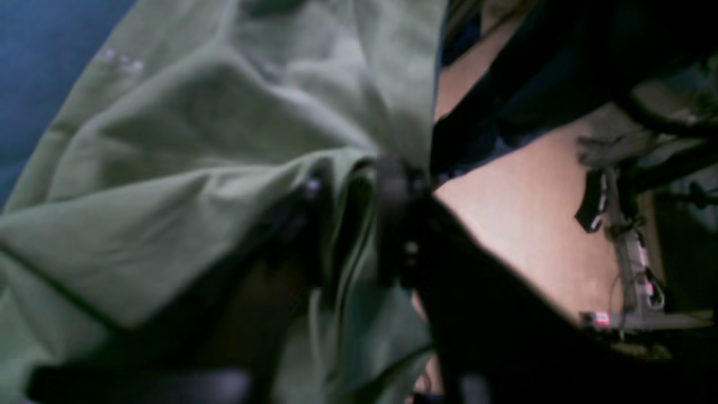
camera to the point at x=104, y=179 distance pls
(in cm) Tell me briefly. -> Along the camera's viewing axis, the point at x=104, y=179 is 13 cm out.
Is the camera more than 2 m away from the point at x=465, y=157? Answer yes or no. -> no
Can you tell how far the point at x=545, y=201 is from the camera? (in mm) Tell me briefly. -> In camera coordinates, the point at x=545, y=201 has a depth of 1406 mm.
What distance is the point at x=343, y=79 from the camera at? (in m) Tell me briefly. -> The point at x=343, y=79 has a depth from the camera of 0.19 m.
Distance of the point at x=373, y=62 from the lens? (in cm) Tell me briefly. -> Measured from the camera, the point at x=373, y=62 is 22 cm away.
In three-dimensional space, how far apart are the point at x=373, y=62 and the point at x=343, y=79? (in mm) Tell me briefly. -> The real-world distance between the point at x=373, y=62 and the point at x=343, y=79 is approximately 47 mm.
